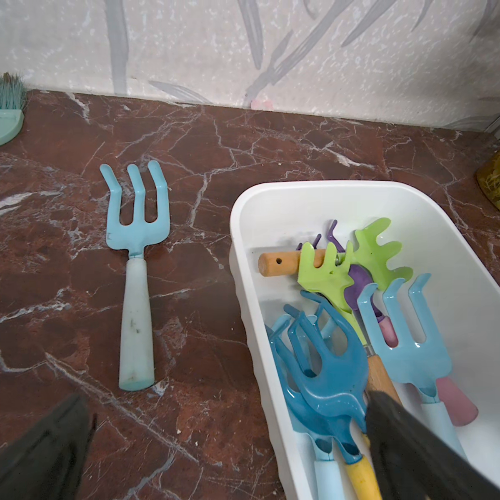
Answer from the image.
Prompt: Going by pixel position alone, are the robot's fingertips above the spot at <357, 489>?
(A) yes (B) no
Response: (A)

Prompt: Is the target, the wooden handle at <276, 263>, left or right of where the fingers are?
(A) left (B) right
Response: (B)

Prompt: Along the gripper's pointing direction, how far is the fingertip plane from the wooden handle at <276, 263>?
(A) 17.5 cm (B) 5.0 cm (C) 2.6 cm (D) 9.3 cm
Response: (A)

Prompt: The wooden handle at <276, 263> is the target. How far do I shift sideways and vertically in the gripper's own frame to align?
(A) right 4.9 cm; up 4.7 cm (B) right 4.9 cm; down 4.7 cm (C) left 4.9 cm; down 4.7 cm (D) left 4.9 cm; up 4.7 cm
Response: (B)

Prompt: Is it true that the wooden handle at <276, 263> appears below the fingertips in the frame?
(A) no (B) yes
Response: (A)

